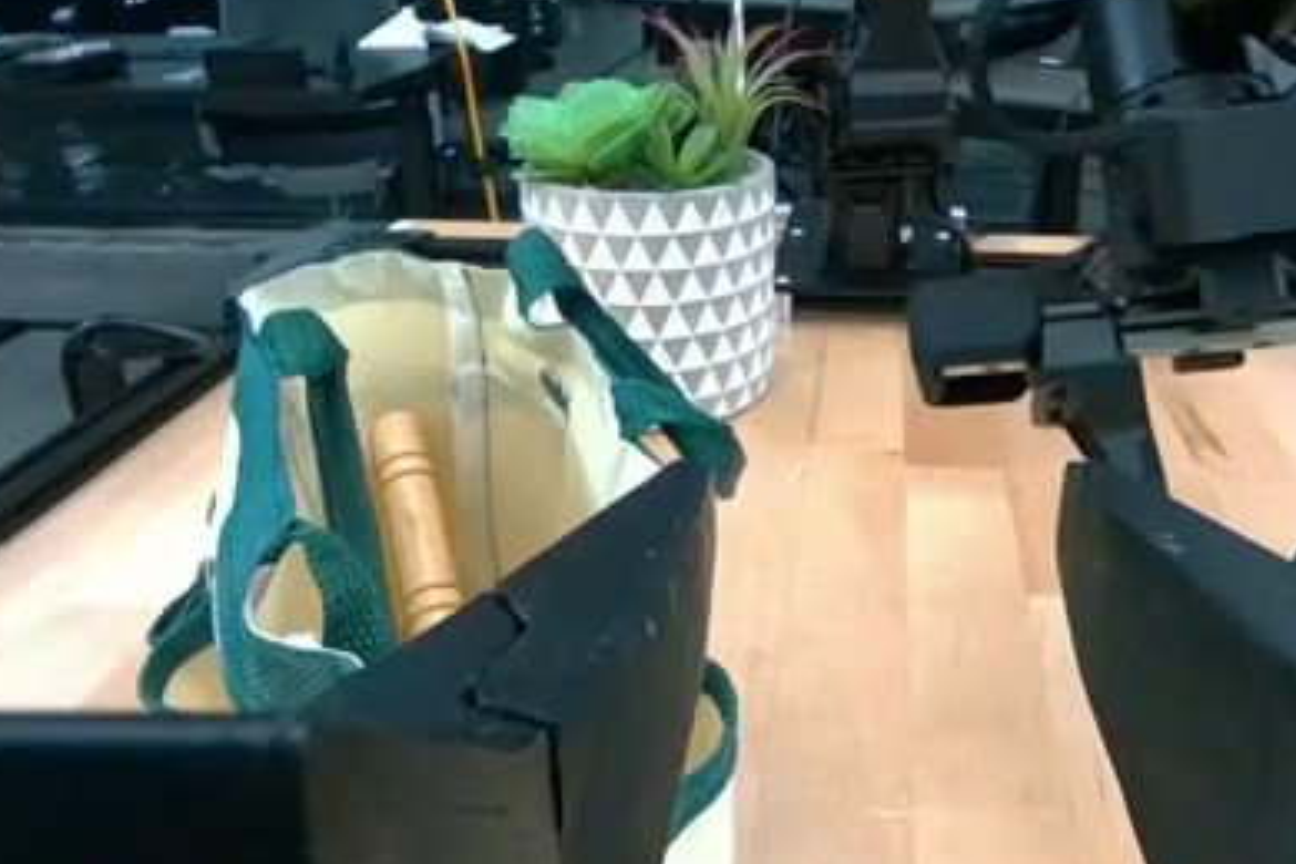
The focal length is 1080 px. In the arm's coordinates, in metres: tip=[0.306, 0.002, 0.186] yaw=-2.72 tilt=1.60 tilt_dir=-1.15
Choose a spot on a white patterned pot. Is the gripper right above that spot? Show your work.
White patterned pot: at (666, 247)
Spot straight below the gripper: below the picture
Offset right in the picture ≈ -0.068 m
Offset up in the picture ≈ 0.406 m
Picture right, in the arm's axes = (cos(yaw), sin(yaw)) = (cos(-2.72), sin(-2.72)) = (-0.912, -0.409)
Picture up, in the arm's axes = (-sin(yaw), cos(yaw)) = (0.409, -0.912)
Move = offset right × picture right + offset up × picture up = -0.068 × (-0.912, -0.409) + 0.406 × (0.409, -0.912) = (0.228, -0.342) m
New position = tip + move = (0.306, 0.002) + (0.228, -0.342) = (0.534, -0.340) m
Length of the move = √(0.228² + (-0.342)²) = 0.411 m
Lined up (within 0.02 m)? 0.411 ≥ 0.02, so no
